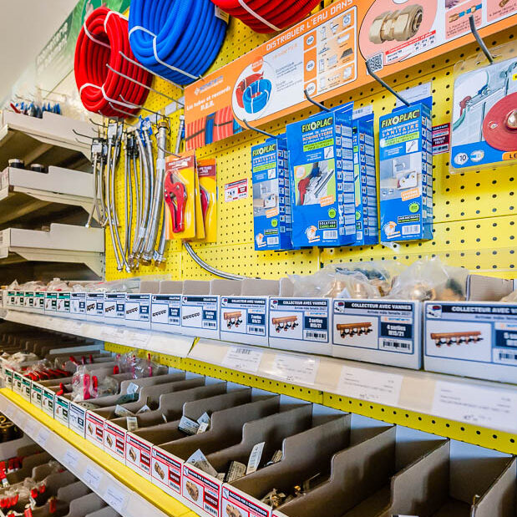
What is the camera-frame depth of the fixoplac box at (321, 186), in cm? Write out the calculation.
Edge pixels: (319, 112), (323, 247)
Real size across the view ≈ 35.3 cm
Apparent size = √((323 - 319)² + (247 - 112)²) = 135 px
Focal length ≈ 390 px
Distance from the camera = focal length · real size / apparent size = 390 · 35.3 / 135 = 102.0 cm
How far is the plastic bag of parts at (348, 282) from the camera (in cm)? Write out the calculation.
Edge pixels: (281, 279), (394, 279)
Real size across the view ≈ 23.9 cm
Apparent size = 394 - 281 = 113 px
Distance from the camera = focal length · real size / apparent size = 390 · 23.9 / 113 = 82.5 cm
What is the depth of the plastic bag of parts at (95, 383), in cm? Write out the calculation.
Edge pixels: (71, 384), (119, 384)
Real size across the view ≈ 18.9 cm
Apparent size = 119 - 71 = 48 px
Distance from the camera = focal length · real size / apparent size = 390 · 18.9 / 48 = 153.6 cm
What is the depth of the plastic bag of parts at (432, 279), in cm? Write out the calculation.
Edge pixels: (394, 279), (467, 279)
Real size across the view ≈ 12.5 cm
Apparent size = 467 - 394 = 73 px
Distance from the camera = focal length · real size / apparent size = 390 · 12.5 / 73 = 66.8 cm
